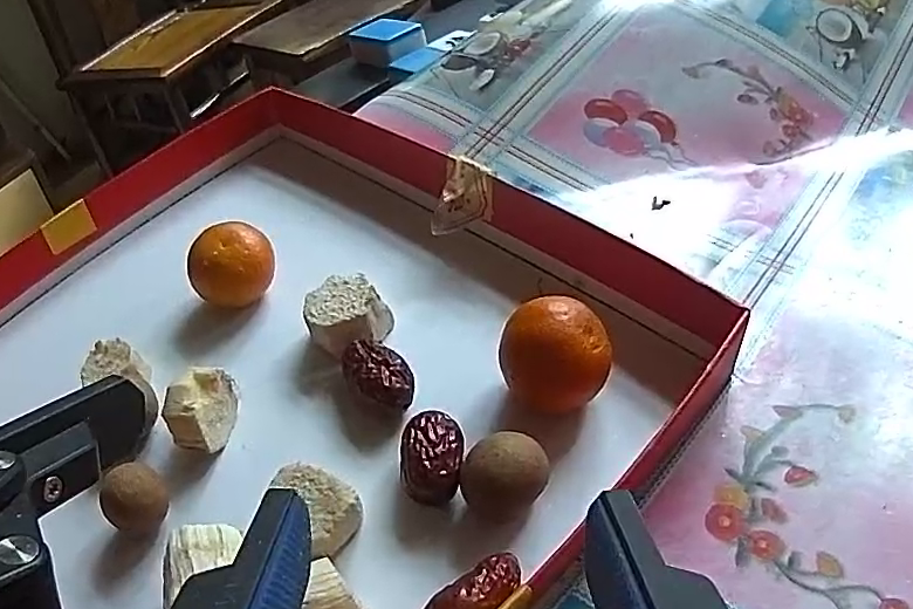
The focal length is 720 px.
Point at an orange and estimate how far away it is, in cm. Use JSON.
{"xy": [557, 349], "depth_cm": 20.6}
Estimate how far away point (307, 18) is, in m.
1.375
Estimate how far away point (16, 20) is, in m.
1.488
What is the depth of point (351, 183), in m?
0.326
